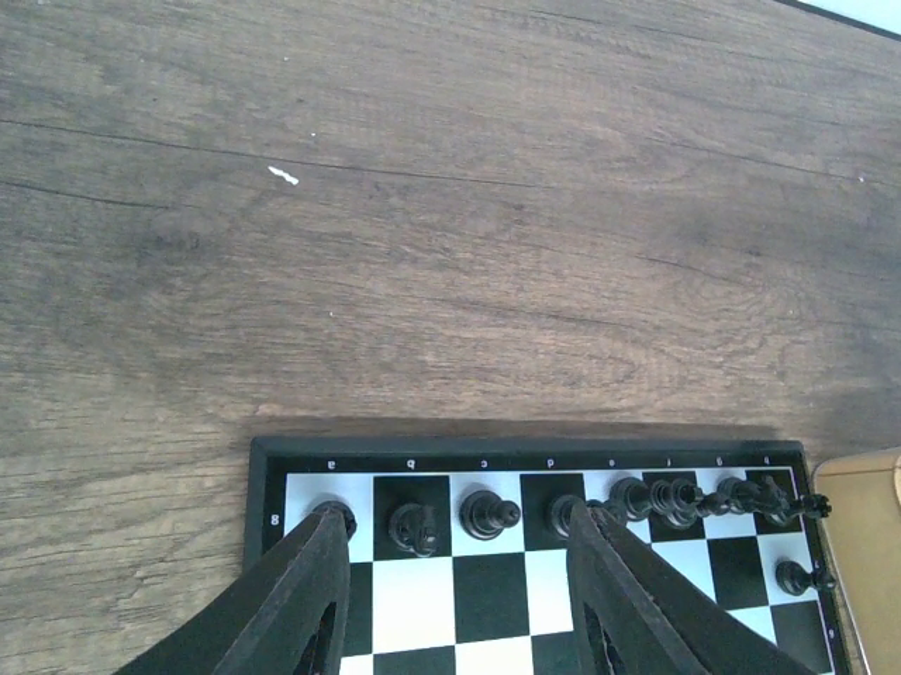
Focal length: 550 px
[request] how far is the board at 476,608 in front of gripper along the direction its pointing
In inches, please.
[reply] 3.1
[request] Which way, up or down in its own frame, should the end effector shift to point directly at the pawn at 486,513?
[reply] down
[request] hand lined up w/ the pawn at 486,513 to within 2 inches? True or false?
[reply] false
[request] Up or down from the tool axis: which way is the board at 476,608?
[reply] down
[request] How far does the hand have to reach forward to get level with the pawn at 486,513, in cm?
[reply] 9.5
